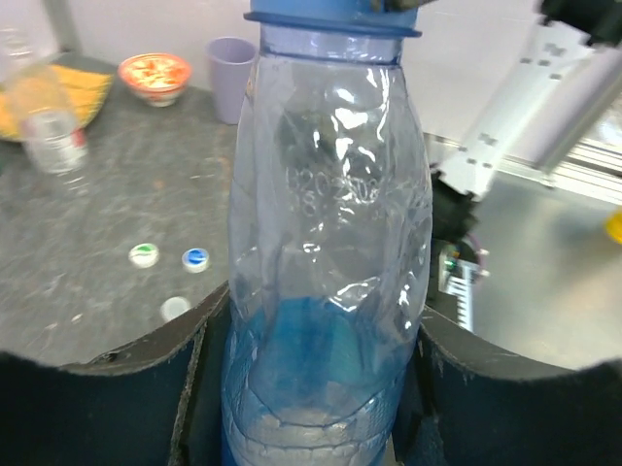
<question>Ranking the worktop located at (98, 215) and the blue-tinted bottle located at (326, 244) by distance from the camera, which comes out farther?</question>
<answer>the worktop</answer>
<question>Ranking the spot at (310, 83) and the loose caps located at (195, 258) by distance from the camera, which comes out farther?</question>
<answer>the loose caps located at (195, 258)</answer>
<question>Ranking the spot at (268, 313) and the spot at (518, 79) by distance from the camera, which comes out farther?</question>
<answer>the spot at (518, 79)</answer>
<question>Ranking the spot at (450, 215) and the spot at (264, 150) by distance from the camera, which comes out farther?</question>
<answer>the spot at (450, 215)</answer>
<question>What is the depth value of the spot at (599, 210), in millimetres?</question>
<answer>about 725mm</answer>
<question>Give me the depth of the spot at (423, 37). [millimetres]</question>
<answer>about 648mm</answer>
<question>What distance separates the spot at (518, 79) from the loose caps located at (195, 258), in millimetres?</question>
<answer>about 435mm</answer>
